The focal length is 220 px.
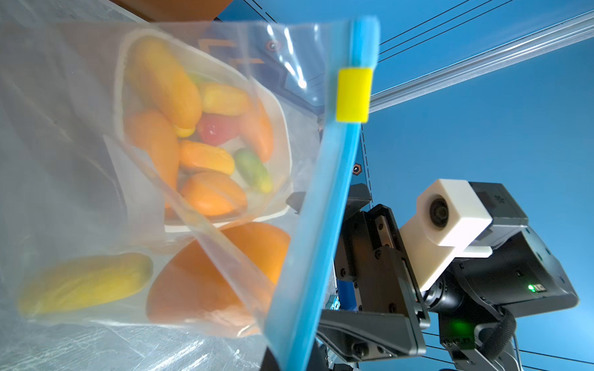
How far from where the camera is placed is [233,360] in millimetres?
438

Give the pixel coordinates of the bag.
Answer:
[85, 169]

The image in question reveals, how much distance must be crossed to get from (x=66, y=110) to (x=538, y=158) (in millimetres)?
1006

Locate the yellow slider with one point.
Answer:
(353, 94)

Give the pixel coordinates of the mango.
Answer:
(216,276)

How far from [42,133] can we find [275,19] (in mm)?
415

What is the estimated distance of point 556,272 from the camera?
17.1cm

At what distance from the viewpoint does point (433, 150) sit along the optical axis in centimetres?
74.8

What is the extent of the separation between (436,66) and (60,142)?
878 millimetres

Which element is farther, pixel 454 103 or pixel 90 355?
pixel 454 103

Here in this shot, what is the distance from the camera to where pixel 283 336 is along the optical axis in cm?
7.2

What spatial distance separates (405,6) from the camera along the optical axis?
1.523 ft

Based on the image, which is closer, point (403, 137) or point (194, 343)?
point (194, 343)

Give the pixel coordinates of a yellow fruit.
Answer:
(85, 283)

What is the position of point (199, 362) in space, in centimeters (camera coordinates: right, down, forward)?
(-16.9, 29.0, 38.4)

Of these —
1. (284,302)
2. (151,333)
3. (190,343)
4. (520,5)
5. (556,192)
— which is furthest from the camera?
(556,192)

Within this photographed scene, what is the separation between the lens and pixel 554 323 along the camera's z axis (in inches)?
22.98

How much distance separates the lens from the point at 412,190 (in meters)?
0.78

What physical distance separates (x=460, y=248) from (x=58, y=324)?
0.42m

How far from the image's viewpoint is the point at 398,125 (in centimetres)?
81.1

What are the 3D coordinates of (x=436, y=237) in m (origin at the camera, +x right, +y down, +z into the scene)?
(0.090, 0.032, 0.146)
